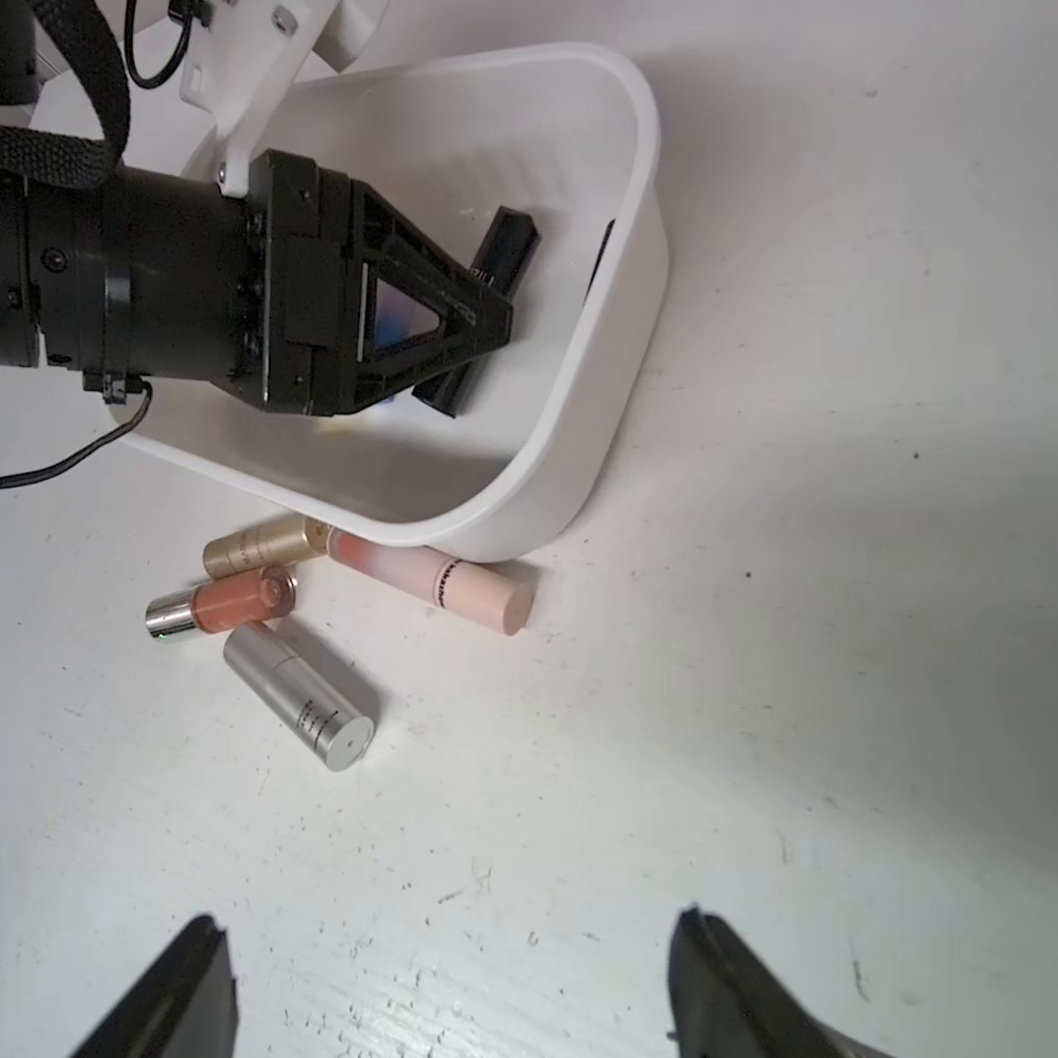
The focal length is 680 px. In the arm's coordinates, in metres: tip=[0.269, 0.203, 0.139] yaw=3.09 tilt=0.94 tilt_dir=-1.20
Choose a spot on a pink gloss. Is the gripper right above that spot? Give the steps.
Pink gloss: pixel (435, 579)
Spot straight below the gripper: (666, 892)
Error right in the picture ~ -0.070 m
Error up in the picture ~ 0.097 m
Picture right, in the arm's axes = (cos(yaw), sin(yaw)) = (cos(3.09), sin(3.09)) = (-0.999, 0.052)
Picture up, in the arm's axes = (-sin(yaw), cos(yaw)) = (-0.052, -0.999)
Move = error right * picture right + error up * picture up = -0.070 * (-0.999, 0.052) + 0.097 * (-0.052, -0.999) = (0.065, -0.101) m
New position = tip + move = (0.269, 0.203) + (0.065, -0.101) = (0.334, 0.102) m
Length of the move = sqrt(0.065**2 + (-0.101)**2) = 0.120 m
Lined up (within 0.02 m)? 0.120 >= 0.02, so no
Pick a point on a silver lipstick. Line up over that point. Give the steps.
Silver lipstick: pixel (302, 702)
Spot straight below the gripper: (666, 892)
Error right in the picture ~ -0.126 m
Error up in the picture ~ 0.058 m
Picture right, in the arm's axes = (cos(yaw), sin(yaw)) = (cos(3.09), sin(3.09)) = (-0.999, 0.052)
Picture up, in the arm's axes = (-sin(yaw), cos(yaw)) = (-0.052, -0.999)
Move = error right * picture right + error up * picture up = -0.126 * (-0.999, 0.052) + 0.058 * (-0.052, -0.999) = (0.123, -0.064) m
New position = tip + move = (0.269, 0.203) + (0.123, -0.064) = (0.392, 0.139) m
Length of the move = sqrt(0.123**2 + (-0.064)**2) = 0.139 m
Lined up before the move (within 0.02 m)? 0.139 >= 0.02, so no
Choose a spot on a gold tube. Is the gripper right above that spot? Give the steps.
Gold tube: pixel (262, 548)
Spot straight below the gripper: (666, 892)
Error right in the picture ~ -0.160 m
Error up in the picture ~ 0.125 m
Picture right, in the arm's axes = (cos(yaw), sin(yaw)) = (cos(3.09), sin(3.09)) = (-0.999, 0.052)
Picture up, in the arm's axes = (-sin(yaw), cos(yaw)) = (-0.052, -0.999)
Move = error right * picture right + error up * picture up = -0.160 * (-0.999, 0.052) + 0.125 * (-0.052, -0.999) = (0.153, -0.133) m
New position = tip + move = (0.269, 0.203) + (0.153, -0.133) = (0.422, 0.070) m
Length of the move = sqrt(0.153**2 + (-0.133)**2) = 0.203 m
Lined up (within 0.02 m)? 0.203 >= 0.02, so no
